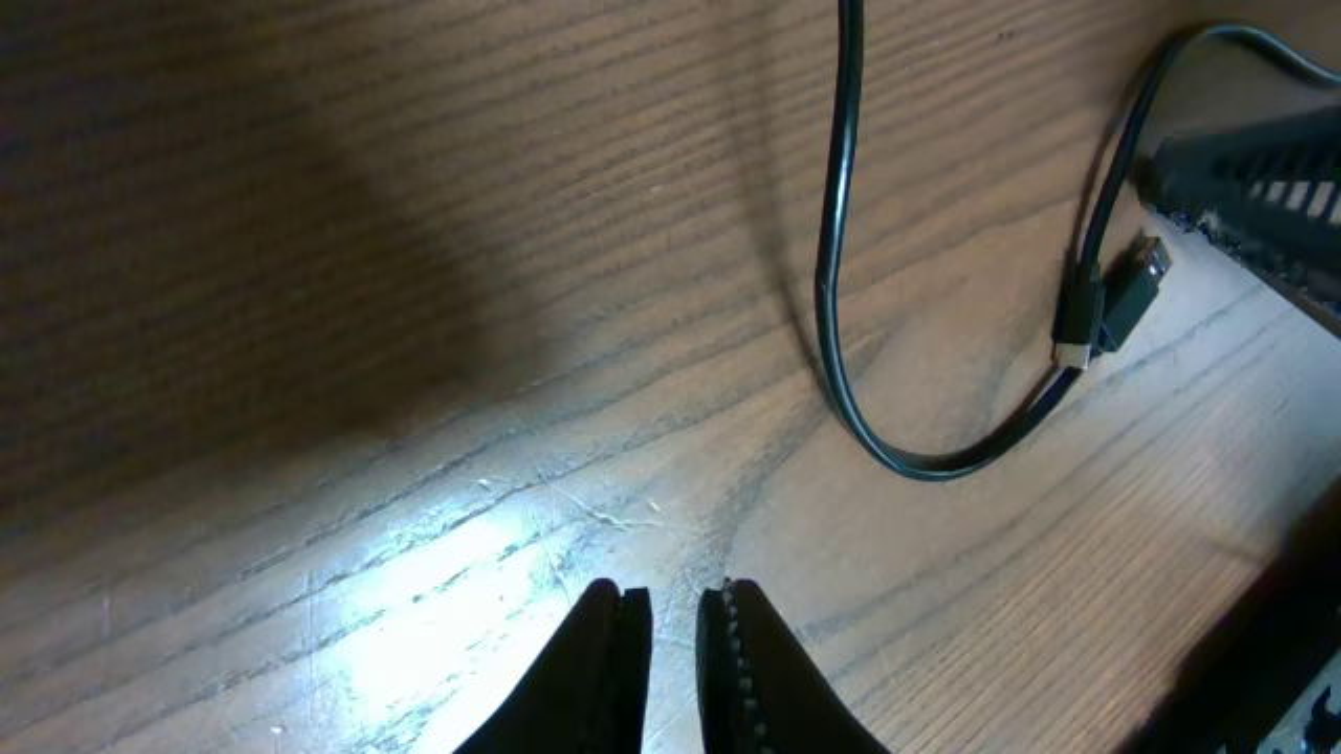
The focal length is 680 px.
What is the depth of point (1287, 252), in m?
0.180
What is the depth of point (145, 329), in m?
0.108
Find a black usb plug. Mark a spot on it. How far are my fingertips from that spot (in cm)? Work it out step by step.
Where the fingertips would meet: at (668, 619), depth: about 9.5 cm
Black usb plug: at (1138, 273), depth: about 21.3 cm
Ahead = object depth - fingertip depth = 21.3 - 9.5 = 11.8 cm
Right of the fingertips: about 14.7 cm
Down from the fingertips: about -6.7 cm
Distance = sqrt(ahead^2 + right^2 + down^2) = sqrt(11.8^2 + 14.7^2 + (-6.7)^2) = 20.0 cm
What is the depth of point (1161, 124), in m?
0.218
